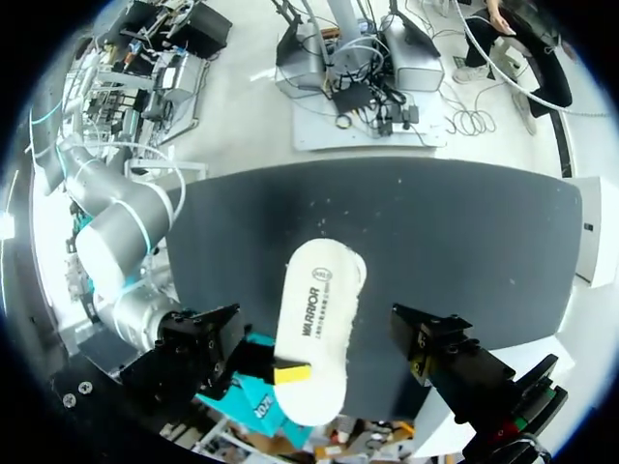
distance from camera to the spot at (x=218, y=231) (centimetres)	44.9
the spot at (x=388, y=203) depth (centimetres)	31.3
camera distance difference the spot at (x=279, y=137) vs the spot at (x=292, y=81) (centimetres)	35.9
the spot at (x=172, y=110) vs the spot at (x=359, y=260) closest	spot at (x=359, y=260)
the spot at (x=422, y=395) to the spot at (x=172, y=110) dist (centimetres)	251.0
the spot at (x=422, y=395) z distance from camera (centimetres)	34.6
